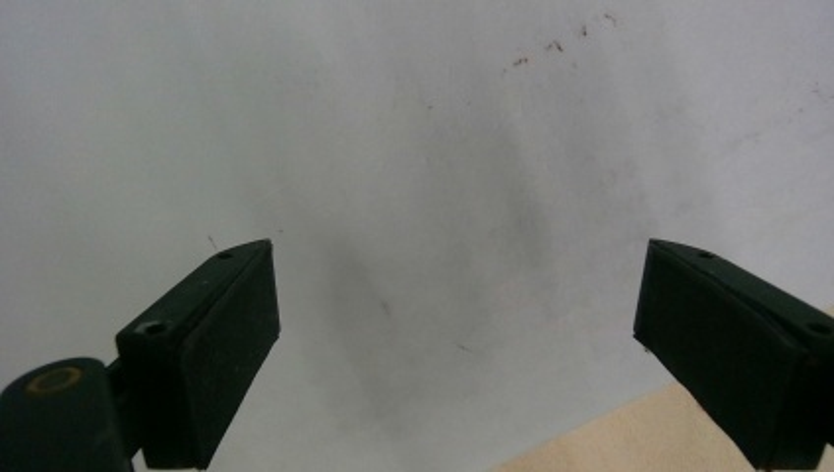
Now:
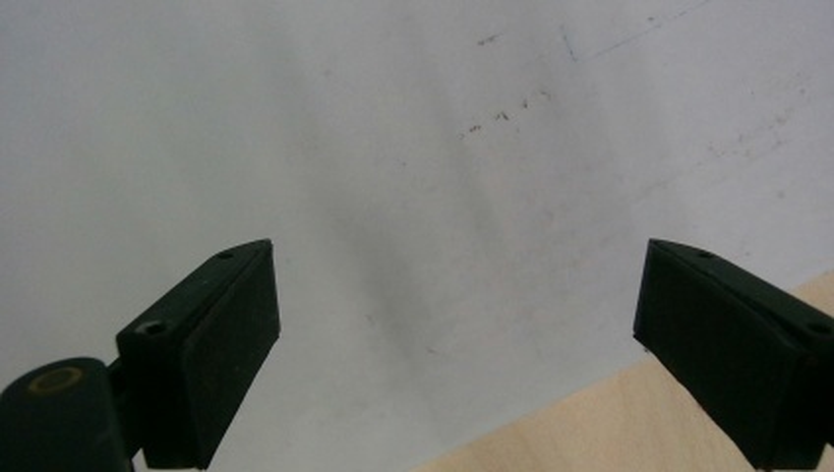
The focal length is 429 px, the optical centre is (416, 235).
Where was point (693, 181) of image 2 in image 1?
[792, 133]
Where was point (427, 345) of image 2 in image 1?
[457, 339]
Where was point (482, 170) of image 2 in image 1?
[529, 115]
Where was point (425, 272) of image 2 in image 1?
[456, 247]
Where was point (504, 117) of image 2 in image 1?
[557, 47]
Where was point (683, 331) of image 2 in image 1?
on the gripper
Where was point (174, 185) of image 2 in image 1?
[131, 133]
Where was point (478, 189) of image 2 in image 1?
[524, 141]
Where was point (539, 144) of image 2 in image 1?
[601, 83]
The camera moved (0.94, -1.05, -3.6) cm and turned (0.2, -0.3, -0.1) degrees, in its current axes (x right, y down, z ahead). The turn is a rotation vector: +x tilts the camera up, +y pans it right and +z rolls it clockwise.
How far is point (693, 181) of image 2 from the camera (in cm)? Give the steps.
Same point in image 1: (792, 133)
Lens distortion: small
With the camera's turn undone = (792, 133) rotated by (-0.2, 0.3, 0.1) degrees = (796, 135)
Disparity in x = 796 − 693 = 103 px
Pixels from centre = 796 − 416 = 380 px
Depth = (focal length × move right − pixels from centre × move ahead) ÷ disparity = (429 × 0.94 − 380 × (-3.6)) ÷ 103 = (403.26 − (-1368)) ÷ 103 = 1771.26 ÷ 103 = 17.2 cm
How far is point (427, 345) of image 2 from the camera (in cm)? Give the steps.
Same point in image 1: (457, 339)
Lens distortion: small
With the camera's turn undone = (457, 339) rotated by (-0.2, 0.3, 0.1) degrees = (459, 341)
Disparity in x = 459 − 427 = 32 px
Pixels from centre = 459 − 416 = 43 px
Depth = (focal length × move right − pixels from centre × move ahead) ÷ disparity = (429 × 0.94 − 43 × (-3.6)) ÷ 32 = (403.26 − (-154.8)) ÷ 32 = 558.06 ÷ 32 = 17.4 cm
